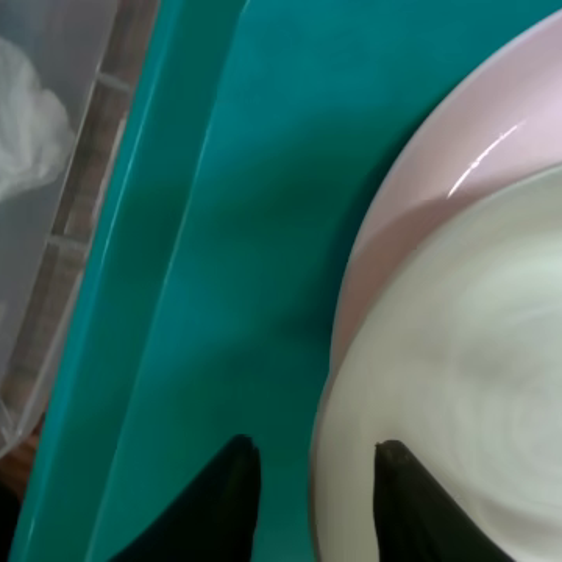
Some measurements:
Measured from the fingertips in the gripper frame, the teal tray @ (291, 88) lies 7mm left, 59mm up and 77mm forward.
